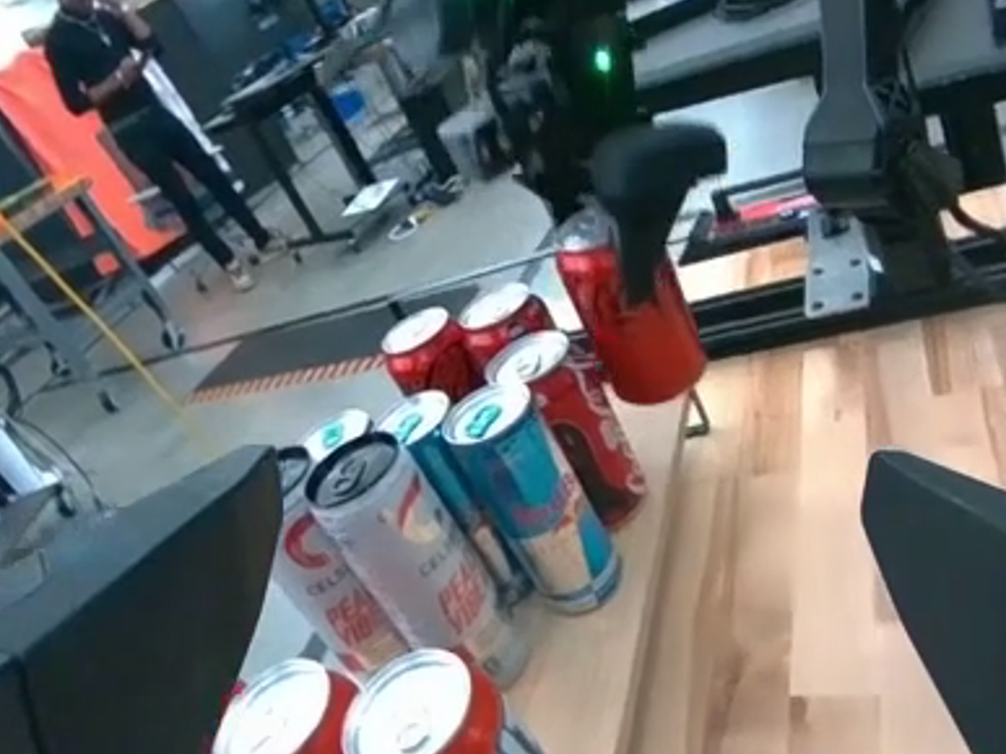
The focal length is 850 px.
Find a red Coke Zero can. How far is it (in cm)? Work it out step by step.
Position in the image: (575, 406)
Endpoints: (515, 341), (641, 501)
Span in the image = √((641 - 515)² + (501 - 341)²) = 204 px
Real span ≈ 12.5 cm
Distance from the camera = focal length · real span / span in the image = 850 · 12.5 / 204 = 52.1 cm
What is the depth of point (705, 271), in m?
0.84
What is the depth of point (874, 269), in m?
0.68
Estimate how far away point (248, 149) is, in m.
4.70
